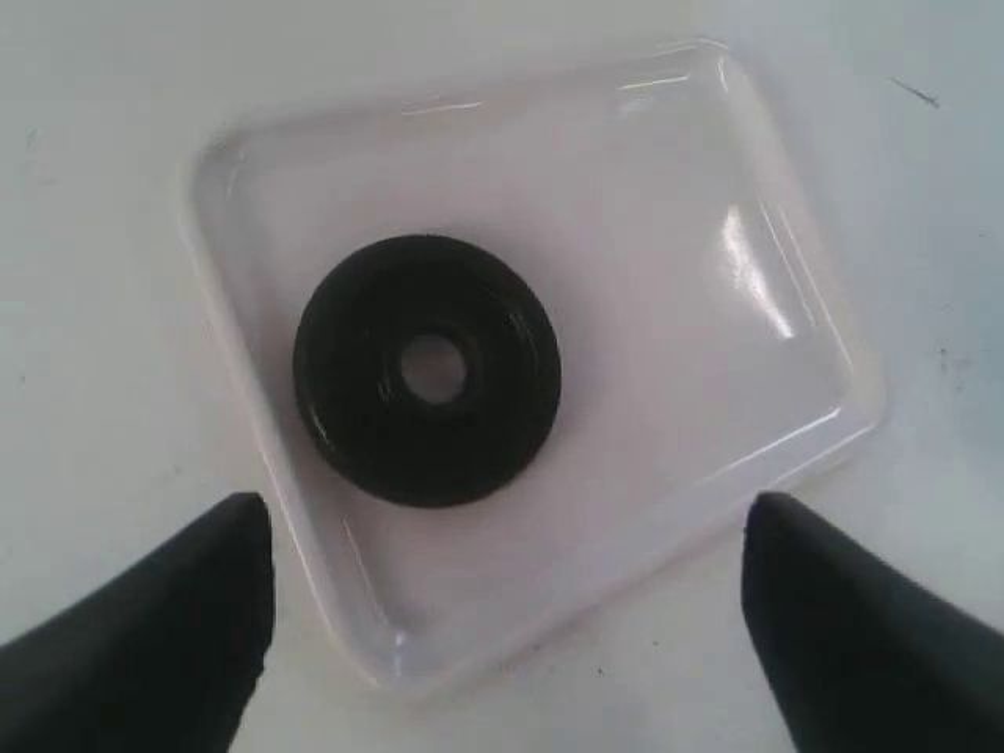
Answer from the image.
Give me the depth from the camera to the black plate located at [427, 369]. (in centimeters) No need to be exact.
Its depth is about 29 cm.

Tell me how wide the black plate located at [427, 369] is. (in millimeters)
About 103 mm across.

